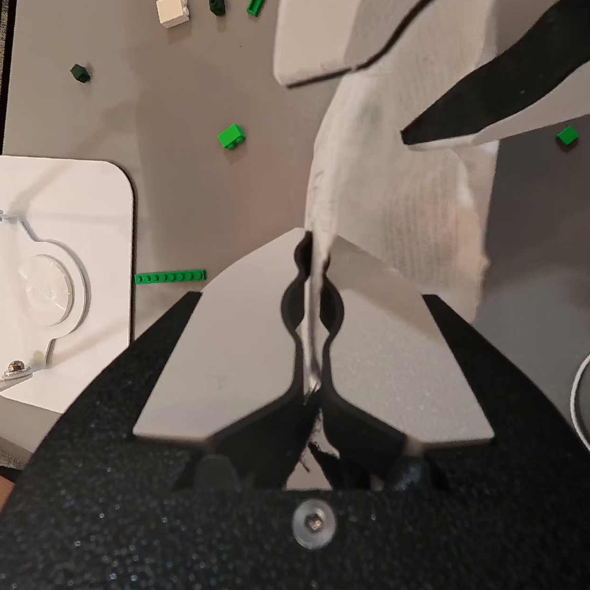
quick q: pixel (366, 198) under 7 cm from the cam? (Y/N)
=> N
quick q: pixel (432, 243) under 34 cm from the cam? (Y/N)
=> Y
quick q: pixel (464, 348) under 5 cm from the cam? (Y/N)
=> N
